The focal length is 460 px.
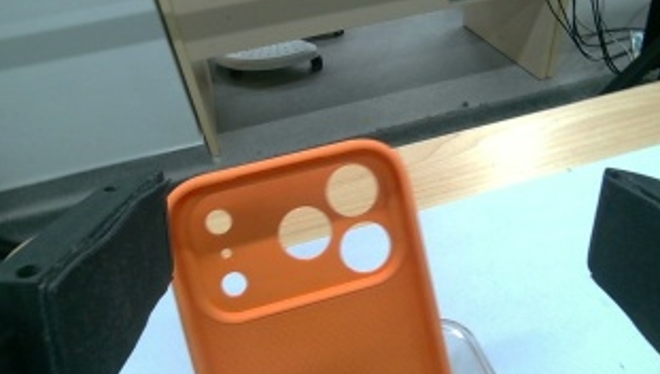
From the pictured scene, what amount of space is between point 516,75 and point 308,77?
78.3 cm

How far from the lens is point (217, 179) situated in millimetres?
133

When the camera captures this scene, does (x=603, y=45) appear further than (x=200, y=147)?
Yes

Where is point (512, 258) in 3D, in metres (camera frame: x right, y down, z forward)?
(0.105, 0.041, 0.266)

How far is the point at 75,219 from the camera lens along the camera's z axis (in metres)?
0.074

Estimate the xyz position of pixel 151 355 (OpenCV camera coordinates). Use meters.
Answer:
(-0.093, 0.088, 0.243)

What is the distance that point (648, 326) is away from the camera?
0.082 m

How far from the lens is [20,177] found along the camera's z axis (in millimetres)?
1334

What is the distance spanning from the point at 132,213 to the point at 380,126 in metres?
1.455

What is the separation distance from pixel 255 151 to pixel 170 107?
0.301 meters

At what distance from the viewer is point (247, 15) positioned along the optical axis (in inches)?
48.85

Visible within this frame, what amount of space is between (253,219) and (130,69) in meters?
1.229

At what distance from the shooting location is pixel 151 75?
1.238m

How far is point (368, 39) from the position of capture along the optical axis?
6.628ft

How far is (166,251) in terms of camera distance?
0.303ft

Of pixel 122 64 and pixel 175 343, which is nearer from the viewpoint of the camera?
pixel 175 343

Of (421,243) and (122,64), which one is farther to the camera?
(122,64)
